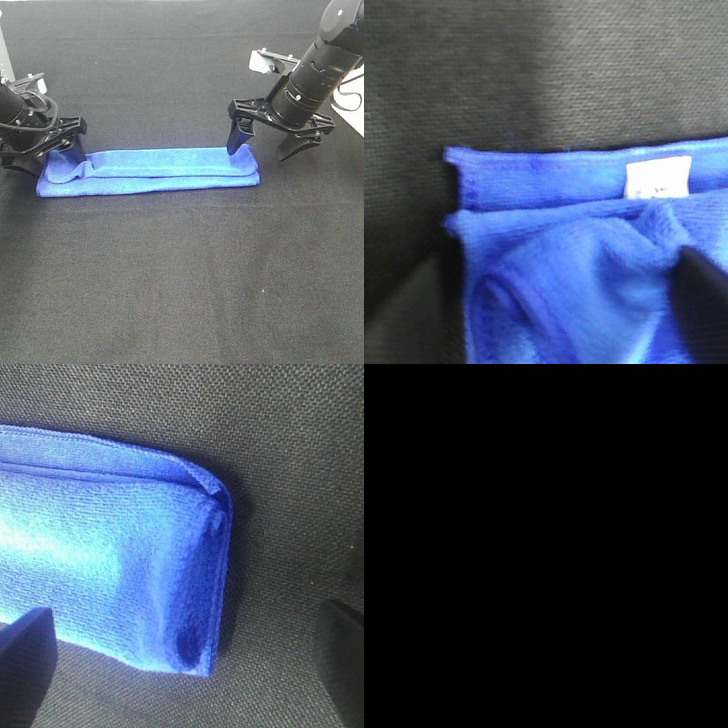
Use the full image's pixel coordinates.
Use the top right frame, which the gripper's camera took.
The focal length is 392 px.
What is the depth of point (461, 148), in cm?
11.2
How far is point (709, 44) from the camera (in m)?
0.134
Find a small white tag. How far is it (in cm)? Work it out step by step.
Position in the image: (659, 178)
Opposite edges: (657, 159), (658, 198)
Size in pixels = sqrt((658 - 657)^2 + (198 - 159)^2) = 39 px
Physical size ≈ 1.3 cm
Depth = focal length * physical size / size in pixels = 392 * 1.3 / 39 = 13.1 cm
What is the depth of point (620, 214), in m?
0.125
